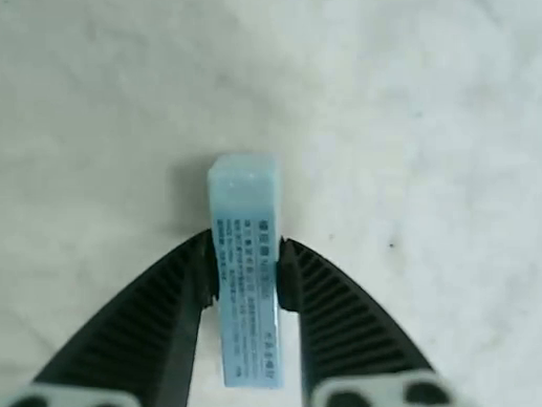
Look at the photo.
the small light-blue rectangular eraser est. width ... 1.5cm.
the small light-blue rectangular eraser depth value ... 11.5cm.
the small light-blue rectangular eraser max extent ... 6.4cm.
